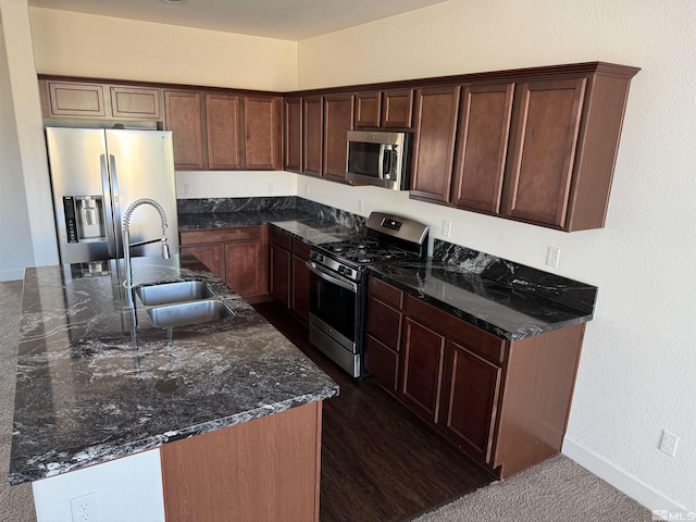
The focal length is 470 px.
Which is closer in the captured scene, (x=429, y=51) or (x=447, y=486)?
(x=447, y=486)

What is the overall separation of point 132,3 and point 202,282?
2511mm

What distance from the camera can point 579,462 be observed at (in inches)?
106

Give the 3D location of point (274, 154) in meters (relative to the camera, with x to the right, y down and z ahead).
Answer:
(-0.77, -1.11, 4.91)

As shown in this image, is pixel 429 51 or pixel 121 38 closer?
pixel 429 51

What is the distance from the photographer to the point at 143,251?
408 cm

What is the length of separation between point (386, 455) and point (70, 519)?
1761 millimetres

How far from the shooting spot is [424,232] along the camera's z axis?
11.6 ft

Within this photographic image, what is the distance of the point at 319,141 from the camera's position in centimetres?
427

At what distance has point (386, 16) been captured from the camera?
12.3 ft

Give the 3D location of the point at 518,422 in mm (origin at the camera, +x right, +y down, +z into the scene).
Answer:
(902, 856, 2490)

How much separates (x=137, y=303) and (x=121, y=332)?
42 centimetres

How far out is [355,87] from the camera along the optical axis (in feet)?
12.1

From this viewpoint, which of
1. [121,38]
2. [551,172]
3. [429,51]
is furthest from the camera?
[121,38]

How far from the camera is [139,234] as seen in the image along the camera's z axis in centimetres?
402

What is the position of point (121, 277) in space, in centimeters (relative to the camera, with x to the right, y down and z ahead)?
(-132, 10, 274)

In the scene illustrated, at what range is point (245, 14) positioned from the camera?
391 cm

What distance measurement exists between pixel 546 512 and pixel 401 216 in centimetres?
224

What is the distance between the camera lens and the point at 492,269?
3.07 m

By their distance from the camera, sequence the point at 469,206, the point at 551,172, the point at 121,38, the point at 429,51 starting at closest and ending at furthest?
1. the point at 551,172
2. the point at 469,206
3. the point at 429,51
4. the point at 121,38

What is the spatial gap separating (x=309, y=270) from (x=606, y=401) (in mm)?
2379

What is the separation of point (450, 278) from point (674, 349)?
1250 millimetres

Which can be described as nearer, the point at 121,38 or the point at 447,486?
the point at 447,486
